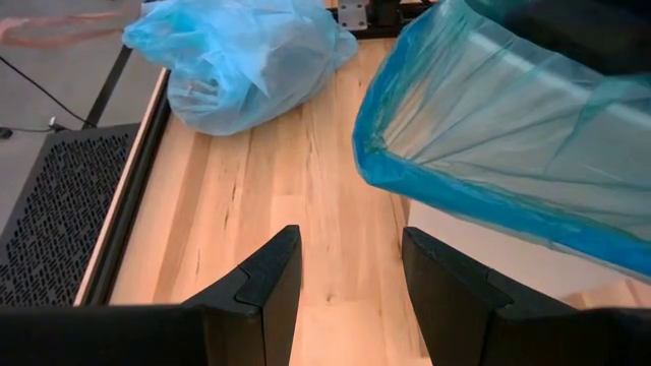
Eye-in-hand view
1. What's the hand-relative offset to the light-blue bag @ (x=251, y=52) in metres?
0.110 left; 0.074 up; 0.360 forward
